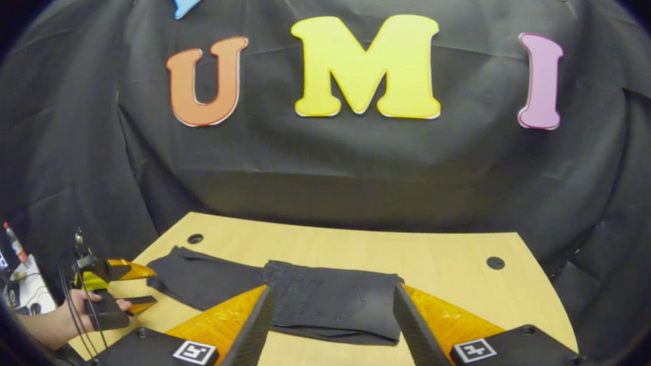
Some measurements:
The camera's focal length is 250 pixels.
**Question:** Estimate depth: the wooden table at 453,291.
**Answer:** 43.6 centimeters

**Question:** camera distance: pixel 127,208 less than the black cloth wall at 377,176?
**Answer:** No

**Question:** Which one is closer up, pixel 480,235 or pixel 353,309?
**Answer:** Pixel 353,309

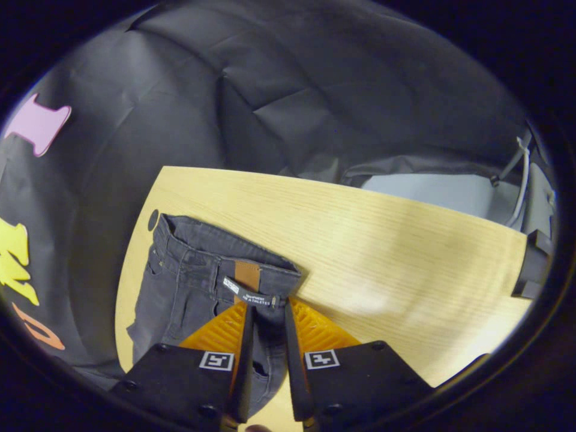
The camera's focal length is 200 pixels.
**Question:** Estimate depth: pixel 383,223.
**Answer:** 12.7 centimeters

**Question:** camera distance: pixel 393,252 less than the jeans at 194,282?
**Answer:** Yes

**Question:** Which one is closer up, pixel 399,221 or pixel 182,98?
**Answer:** Pixel 399,221

